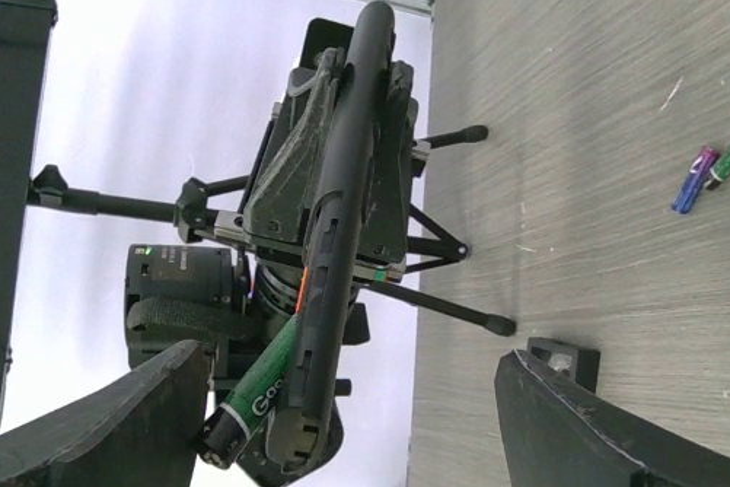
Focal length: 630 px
**Question:** For alignment with the green battery @ [721, 169], is a rightward move of the end effector required? Answer in JSON.
**Answer:** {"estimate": true}

